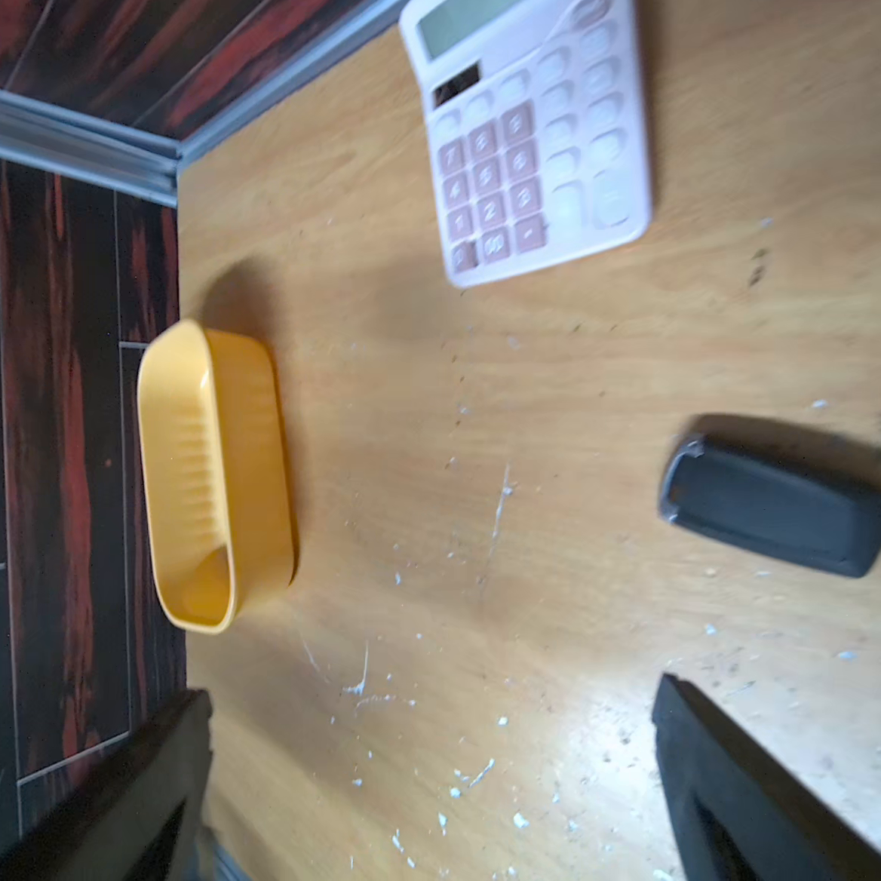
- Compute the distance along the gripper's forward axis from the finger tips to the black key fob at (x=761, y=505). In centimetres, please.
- Around 10.2 cm.
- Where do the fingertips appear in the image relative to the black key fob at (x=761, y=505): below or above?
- Below.
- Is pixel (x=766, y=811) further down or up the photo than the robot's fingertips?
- Down.
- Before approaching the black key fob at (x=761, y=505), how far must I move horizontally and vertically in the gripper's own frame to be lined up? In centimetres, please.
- Right by 13.1 cm, then down by 2.7 cm.
